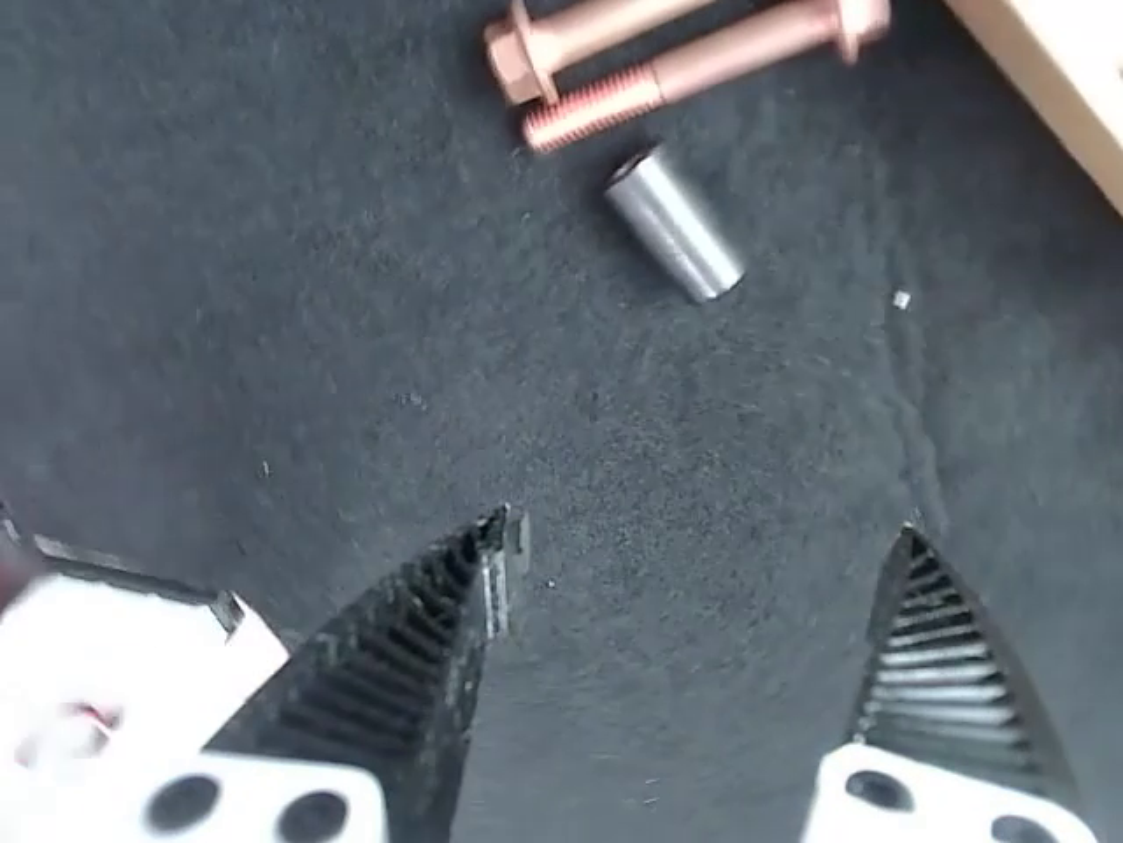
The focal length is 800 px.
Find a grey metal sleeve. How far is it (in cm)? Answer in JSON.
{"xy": [676, 227], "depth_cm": 19.3}
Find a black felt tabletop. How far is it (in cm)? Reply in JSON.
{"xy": [265, 264], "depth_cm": 20.1}
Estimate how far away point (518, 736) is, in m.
0.275
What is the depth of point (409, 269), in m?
0.202
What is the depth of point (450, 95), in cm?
18.5
